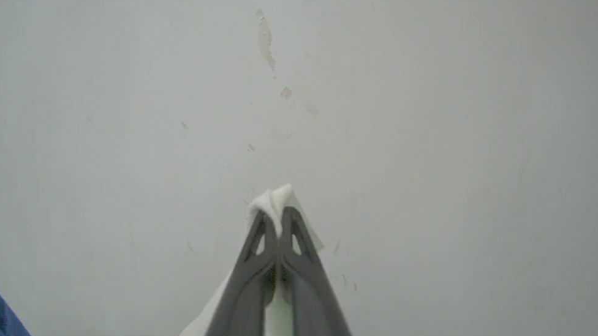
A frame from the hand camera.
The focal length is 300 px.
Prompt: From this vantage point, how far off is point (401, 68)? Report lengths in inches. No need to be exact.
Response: 17 in.

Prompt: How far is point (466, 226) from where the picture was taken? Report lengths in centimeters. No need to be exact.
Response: 44 cm.

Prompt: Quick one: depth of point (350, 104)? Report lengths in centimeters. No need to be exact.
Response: 45 cm.

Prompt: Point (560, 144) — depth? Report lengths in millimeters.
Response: 405 mm.

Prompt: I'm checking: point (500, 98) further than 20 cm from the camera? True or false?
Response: True.

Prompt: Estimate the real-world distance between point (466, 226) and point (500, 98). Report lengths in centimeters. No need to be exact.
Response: 18 cm.

